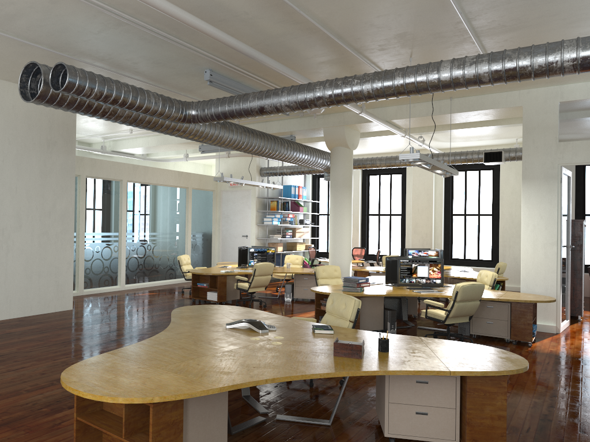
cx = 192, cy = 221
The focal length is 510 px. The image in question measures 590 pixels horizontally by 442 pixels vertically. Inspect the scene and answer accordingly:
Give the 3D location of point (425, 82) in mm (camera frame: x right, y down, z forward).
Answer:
(2612, -1563, 5739)

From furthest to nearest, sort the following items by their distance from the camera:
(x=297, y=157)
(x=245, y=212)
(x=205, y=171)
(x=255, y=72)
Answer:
(x=205, y=171), (x=245, y=212), (x=297, y=157), (x=255, y=72)

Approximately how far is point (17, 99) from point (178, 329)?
6.42 m

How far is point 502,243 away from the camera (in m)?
15.6

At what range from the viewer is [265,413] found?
194 inches

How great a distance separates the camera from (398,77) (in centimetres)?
590

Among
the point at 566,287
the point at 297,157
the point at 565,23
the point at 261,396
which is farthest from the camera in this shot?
the point at 297,157

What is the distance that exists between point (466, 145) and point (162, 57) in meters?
11.9

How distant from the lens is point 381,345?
4.45 meters

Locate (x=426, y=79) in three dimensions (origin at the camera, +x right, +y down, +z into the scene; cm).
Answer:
(261, -158, 572)

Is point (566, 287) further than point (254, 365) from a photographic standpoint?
Yes

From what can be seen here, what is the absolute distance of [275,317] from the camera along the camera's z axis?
602cm

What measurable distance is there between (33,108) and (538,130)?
31.0 feet

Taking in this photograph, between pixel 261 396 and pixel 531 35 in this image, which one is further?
pixel 531 35

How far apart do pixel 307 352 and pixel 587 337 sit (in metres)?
7.35

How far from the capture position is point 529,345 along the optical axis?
8.01m

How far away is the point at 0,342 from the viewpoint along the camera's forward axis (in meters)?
7.71

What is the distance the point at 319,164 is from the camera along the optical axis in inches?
507

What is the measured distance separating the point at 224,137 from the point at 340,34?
305cm

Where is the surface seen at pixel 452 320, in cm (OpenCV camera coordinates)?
(402, 155, 793)

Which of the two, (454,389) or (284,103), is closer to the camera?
(454,389)

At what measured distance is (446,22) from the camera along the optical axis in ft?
21.1

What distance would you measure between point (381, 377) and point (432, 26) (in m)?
4.64
